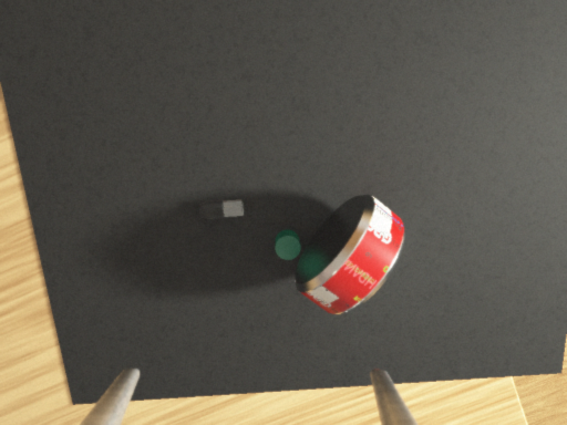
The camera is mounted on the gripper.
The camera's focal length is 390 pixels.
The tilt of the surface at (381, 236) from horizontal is 40°.
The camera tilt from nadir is 14°.
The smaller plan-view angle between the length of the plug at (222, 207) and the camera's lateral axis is 4°.
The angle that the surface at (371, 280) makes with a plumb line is 87°.
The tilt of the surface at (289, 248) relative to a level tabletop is 0°.
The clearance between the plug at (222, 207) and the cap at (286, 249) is 3.3 centimeters.
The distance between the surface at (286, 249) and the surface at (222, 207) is 6.0 centimeters.
